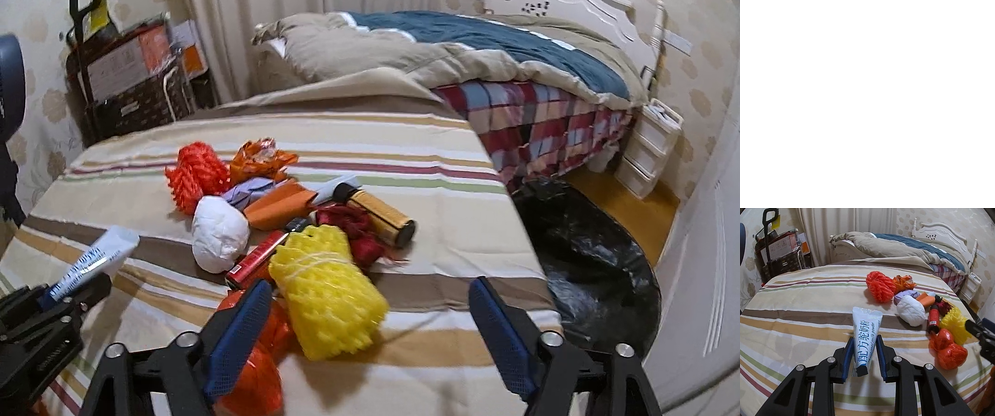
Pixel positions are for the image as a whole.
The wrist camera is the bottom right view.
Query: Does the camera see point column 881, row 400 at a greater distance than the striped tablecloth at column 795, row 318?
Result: No
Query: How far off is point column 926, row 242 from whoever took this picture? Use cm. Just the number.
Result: 148.7
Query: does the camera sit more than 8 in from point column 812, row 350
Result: No
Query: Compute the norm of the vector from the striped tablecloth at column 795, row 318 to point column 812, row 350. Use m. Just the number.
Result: 0.087
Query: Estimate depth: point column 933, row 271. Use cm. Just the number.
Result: 36.5
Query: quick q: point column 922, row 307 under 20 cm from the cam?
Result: Yes
